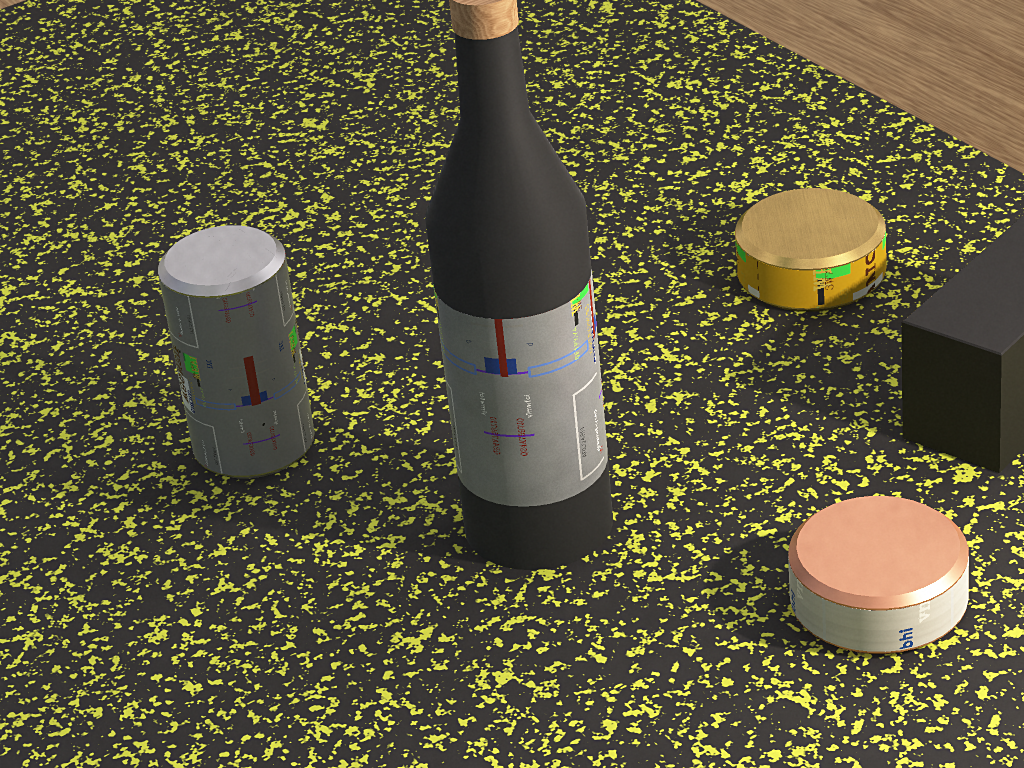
camera range to the bottle at (516, 315) - 124 cm
deeper object, point (445, 52) vs the can at (237, 350) - point (445, 52)
point (882, 242) depth from viewpoint - 149 cm
range the bottle at (516, 315) to the can at (237, 350) - 19 cm
farther one between point (792, 545) and point (430, 377) - point (430, 377)
